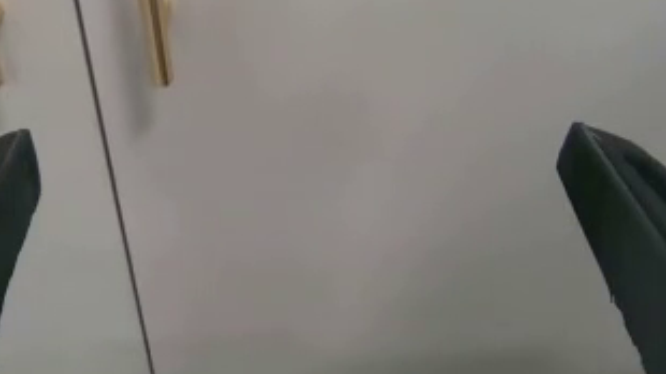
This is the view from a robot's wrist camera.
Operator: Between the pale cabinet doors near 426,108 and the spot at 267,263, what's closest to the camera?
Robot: It's the pale cabinet doors near 426,108.
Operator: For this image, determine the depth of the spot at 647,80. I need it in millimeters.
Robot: Approximately 378 millimeters.
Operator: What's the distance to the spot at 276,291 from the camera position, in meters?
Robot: 0.465 meters or so.
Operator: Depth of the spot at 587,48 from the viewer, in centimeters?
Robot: 36.0 centimeters or so.
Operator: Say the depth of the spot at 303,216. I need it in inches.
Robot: It's 16.5 inches away.
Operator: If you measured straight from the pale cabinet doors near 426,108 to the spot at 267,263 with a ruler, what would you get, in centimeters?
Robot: Around 14.6 centimeters.
